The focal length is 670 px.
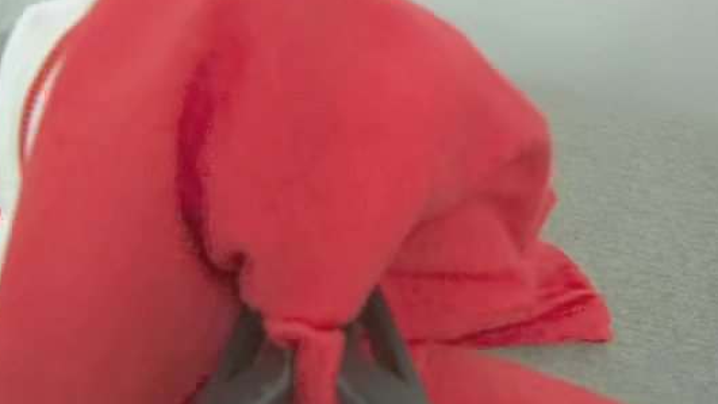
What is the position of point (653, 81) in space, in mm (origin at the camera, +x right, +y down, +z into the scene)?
(216, -89, 507)

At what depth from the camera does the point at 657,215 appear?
0.285 m

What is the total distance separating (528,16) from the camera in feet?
1.580

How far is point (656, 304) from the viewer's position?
0.254 metres

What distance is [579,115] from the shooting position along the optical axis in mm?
329

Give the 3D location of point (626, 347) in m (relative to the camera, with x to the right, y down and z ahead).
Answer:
(0.094, 0.052, 0.241)

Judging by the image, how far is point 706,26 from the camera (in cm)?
46.7

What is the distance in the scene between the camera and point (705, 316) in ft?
0.830

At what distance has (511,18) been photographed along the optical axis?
485mm

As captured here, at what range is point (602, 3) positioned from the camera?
18.31 inches

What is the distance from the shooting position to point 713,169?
311 mm

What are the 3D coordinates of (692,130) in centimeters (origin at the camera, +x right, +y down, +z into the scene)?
(16.0, -3.4, 33.2)
